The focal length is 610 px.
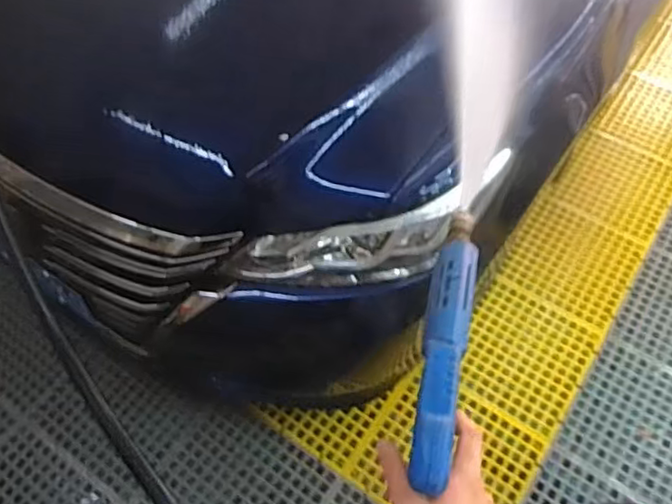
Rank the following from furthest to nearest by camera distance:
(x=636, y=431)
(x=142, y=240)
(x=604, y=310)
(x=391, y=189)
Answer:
(x=604, y=310) → (x=636, y=431) → (x=142, y=240) → (x=391, y=189)

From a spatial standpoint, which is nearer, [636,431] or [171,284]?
[171,284]

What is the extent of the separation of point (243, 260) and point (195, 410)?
0.59 metres

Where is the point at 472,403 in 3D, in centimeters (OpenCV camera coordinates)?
(35.0, 39.9, 163.2)

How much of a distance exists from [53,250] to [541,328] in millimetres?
1332

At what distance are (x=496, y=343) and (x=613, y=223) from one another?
1.971 feet

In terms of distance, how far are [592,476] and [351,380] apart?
634 mm

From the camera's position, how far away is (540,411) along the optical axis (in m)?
1.64

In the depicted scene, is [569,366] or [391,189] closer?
[391,189]

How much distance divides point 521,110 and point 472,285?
664 mm

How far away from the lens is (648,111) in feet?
7.69

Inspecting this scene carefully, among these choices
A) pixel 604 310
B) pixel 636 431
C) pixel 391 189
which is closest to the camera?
pixel 391 189

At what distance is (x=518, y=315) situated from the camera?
5.974 ft

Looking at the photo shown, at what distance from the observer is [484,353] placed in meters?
1.74

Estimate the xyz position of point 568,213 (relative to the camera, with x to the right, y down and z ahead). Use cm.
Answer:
(72.6, -11.9, 202.4)

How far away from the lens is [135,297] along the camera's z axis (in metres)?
1.16

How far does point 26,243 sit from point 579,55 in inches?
45.26

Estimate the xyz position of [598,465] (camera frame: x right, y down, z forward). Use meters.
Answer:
(0.637, 0.528, 1.569)

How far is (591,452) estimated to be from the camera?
5.208ft

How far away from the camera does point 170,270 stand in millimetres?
1091

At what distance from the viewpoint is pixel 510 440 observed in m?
1.59

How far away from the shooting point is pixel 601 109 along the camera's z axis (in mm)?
2305

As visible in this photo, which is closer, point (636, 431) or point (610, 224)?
point (636, 431)
